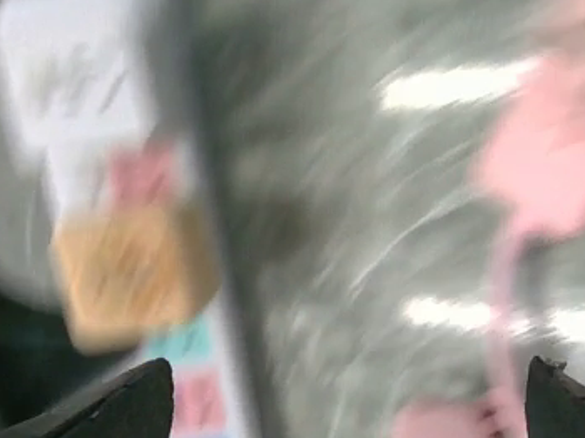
Prompt: When the white cube at x=72, y=64 is pulled away from the strip, which side of the white cube at x=72, y=64 goes first, right or left?
Options: left | right
Response: left

Prompt: If the white cube at x=72, y=64 were pushed directly away from the strip, would it move to the left or right in the image?
Options: left | right
Response: left

